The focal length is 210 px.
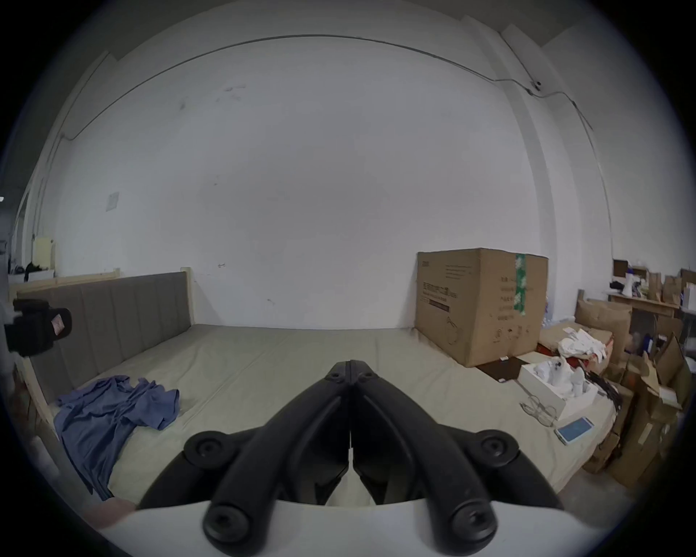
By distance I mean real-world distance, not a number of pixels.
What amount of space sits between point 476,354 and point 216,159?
1.888 metres

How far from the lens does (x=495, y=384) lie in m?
0.562

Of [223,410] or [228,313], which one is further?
[228,313]

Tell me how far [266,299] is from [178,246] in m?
0.767

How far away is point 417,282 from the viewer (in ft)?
4.273

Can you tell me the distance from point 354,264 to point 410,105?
1.341m

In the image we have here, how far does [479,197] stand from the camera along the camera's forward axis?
1292 millimetres

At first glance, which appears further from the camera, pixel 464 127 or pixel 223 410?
pixel 464 127

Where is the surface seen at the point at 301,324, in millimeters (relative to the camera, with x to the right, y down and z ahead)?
(-291, 284, 1240)

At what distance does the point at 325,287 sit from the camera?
124.1 centimetres

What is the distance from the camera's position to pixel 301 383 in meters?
0.631

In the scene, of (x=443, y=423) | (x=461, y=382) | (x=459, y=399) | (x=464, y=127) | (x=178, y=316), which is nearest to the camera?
(x=443, y=423)

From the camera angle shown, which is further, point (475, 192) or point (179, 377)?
point (475, 192)

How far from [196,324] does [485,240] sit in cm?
217.8

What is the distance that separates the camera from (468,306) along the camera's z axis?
0.760m

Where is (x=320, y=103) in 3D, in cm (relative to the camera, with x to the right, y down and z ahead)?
(-19.5, -126.1, 112.3)

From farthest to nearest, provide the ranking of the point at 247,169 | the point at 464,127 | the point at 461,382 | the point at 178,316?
the point at 464,127
the point at 247,169
the point at 178,316
the point at 461,382

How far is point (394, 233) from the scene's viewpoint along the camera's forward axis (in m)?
1.258

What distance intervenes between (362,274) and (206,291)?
3.402 ft

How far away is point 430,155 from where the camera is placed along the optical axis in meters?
1.231

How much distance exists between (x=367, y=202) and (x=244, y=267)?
2.816ft

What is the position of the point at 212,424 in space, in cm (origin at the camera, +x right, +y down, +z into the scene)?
(-34.5, 37.3, 36.4)

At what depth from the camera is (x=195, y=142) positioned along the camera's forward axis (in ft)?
3.421
